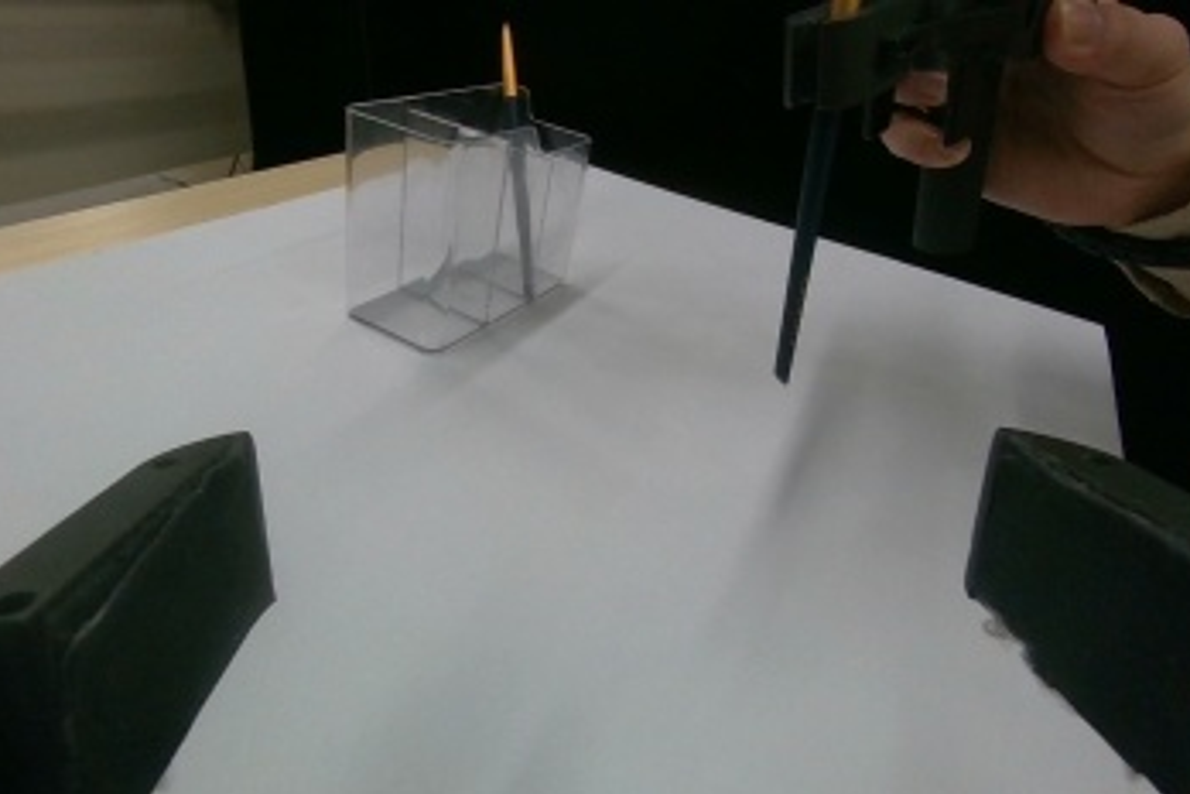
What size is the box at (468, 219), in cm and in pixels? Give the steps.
Real span ≈ 12.8 cm
Opposite edges: (468, 90), (468, 333)
Span in the image = 333 - 90 = 243 px
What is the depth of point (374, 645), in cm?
21.5
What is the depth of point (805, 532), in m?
0.287
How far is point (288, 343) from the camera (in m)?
0.341
